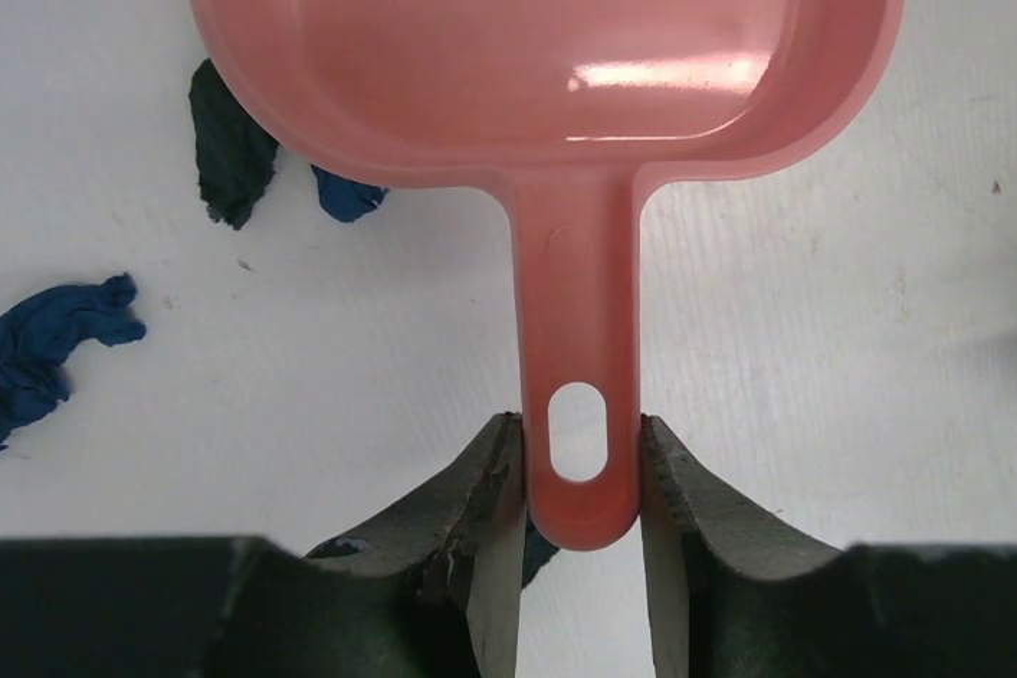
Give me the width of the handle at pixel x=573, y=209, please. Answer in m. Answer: 0.02 metres
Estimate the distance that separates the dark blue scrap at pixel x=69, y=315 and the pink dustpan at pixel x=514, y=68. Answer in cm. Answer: 23 centimetres
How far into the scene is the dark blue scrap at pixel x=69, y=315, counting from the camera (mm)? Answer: 248 millimetres
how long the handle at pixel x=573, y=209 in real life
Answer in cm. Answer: 8 centimetres
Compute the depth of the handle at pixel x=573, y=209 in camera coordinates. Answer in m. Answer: 0.12 metres
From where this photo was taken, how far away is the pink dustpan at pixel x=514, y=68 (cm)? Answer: 13 centimetres
